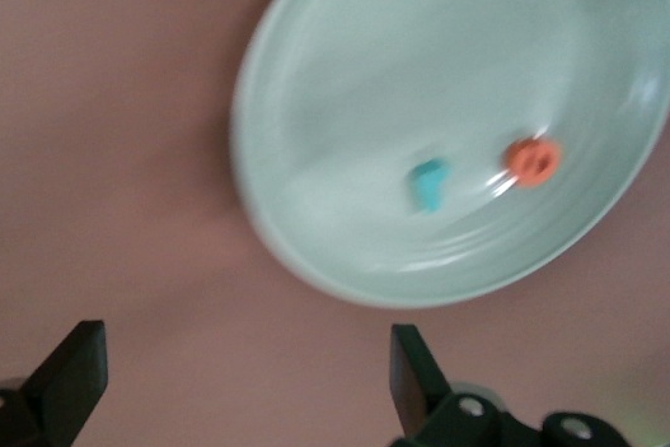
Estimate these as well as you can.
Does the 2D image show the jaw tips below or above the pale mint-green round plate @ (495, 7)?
below
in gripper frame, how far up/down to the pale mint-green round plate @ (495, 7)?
11.8 cm up
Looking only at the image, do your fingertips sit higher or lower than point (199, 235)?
lower
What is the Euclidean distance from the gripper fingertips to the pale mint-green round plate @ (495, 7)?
16.7 cm
